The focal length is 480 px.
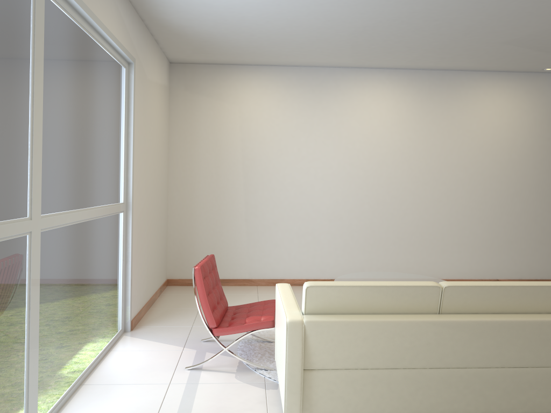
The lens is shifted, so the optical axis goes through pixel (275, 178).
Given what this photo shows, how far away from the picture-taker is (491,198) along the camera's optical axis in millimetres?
7071

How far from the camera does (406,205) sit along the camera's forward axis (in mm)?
6999

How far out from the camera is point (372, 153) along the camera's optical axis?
22.9 feet

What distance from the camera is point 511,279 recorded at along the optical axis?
7074 mm

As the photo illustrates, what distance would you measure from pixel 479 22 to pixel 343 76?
2.29m

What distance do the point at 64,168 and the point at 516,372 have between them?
9.95 ft

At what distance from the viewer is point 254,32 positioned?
17.8ft

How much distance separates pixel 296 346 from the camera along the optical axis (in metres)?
2.60

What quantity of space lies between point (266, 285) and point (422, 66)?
12.7ft

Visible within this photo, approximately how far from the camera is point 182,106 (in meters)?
6.83

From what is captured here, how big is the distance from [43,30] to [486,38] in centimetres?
479

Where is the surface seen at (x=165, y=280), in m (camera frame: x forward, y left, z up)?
(6.66, 1.54, -1.44)

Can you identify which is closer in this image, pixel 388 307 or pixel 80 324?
pixel 388 307

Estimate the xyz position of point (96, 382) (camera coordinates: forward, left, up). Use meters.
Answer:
(3.51, 1.32, -1.50)

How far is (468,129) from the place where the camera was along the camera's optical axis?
23.2 feet

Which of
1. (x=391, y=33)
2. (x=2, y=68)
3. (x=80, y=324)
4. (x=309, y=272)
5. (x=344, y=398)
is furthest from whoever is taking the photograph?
(x=309, y=272)

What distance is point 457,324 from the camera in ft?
8.66

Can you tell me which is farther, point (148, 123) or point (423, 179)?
point (423, 179)

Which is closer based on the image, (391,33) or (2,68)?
(2,68)

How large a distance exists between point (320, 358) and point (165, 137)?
15.0 ft

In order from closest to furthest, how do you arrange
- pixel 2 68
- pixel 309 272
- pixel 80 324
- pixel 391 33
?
1. pixel 2 68
2. pixel 80 324
3. pixel 391 33
4. pixel 309 272

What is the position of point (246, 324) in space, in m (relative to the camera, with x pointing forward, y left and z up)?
(3.76, 0.23, -1.15)

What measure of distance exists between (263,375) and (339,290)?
4.65ft
